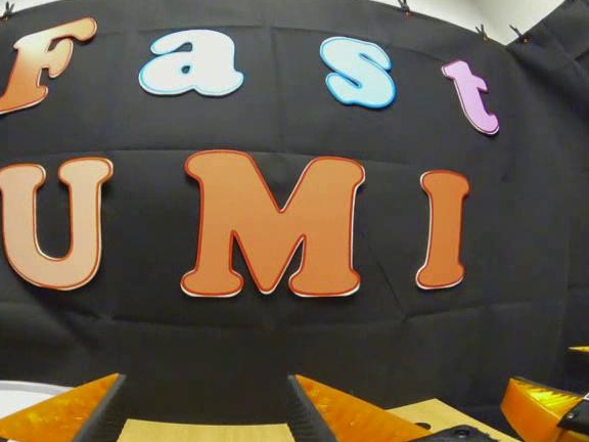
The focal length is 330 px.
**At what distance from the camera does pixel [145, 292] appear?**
The distance between the lens and pixel [145, 292] is 0.534 metres.

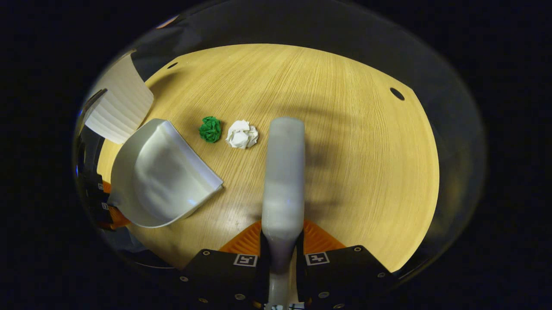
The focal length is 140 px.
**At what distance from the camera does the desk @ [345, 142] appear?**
The distance between the lens and the desk @ [345, 142] is 0.179 metres.

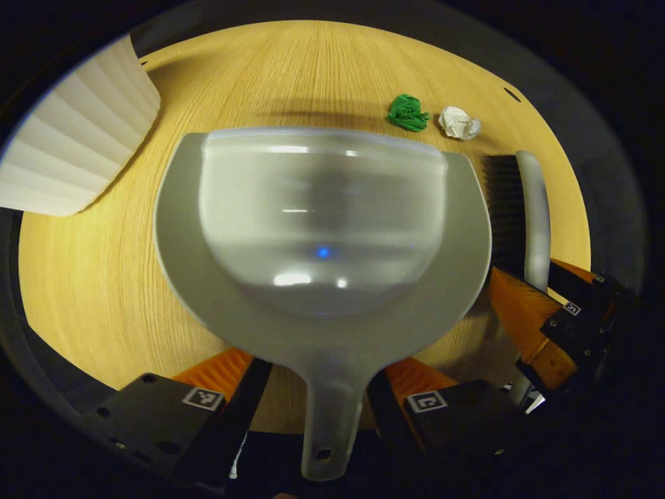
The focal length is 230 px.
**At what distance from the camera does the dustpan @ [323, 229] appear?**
The distance between the lens and the dustpan @ [323, 229] is 0.177 metres.

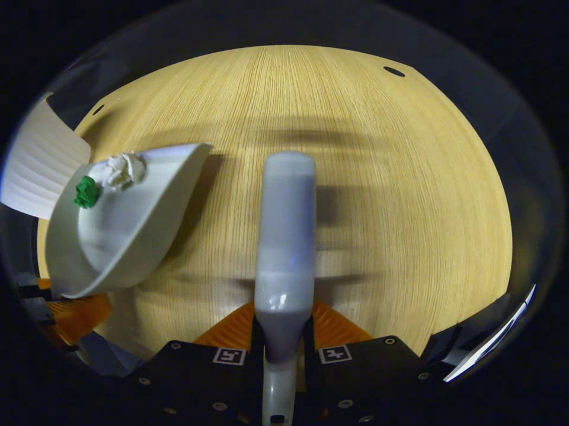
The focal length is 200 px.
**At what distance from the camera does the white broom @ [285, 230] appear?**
The distance between the lens and the white broom @ [285, 230] is 0.109 metres.

